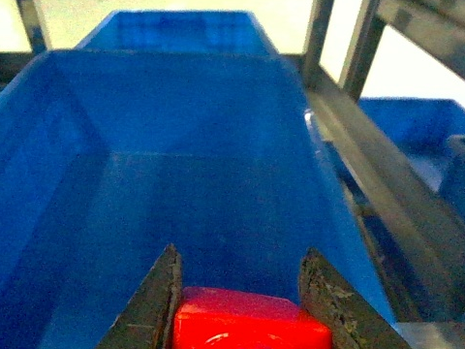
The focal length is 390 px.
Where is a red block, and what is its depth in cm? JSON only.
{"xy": [240, 341], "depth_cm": 7.3}
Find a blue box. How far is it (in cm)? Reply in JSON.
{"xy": [163, 31], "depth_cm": 91.8}
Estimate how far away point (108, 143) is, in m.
0.60
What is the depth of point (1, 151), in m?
0.39
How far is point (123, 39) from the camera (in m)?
0.88
